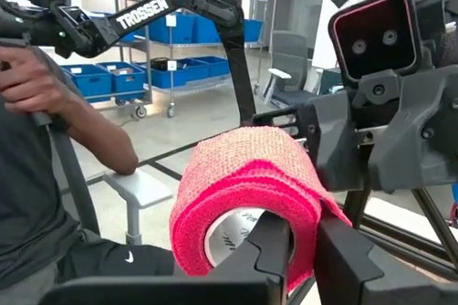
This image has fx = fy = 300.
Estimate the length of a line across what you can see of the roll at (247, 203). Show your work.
Actual size ≈ 5.8 cm
Edge pixels: (177, 192), (347, 219)
Size in the image = √((347 - 177)² + (219 - 192)²) = 172 px
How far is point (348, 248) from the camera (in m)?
0.07
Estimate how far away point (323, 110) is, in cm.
16.7
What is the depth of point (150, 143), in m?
2.76
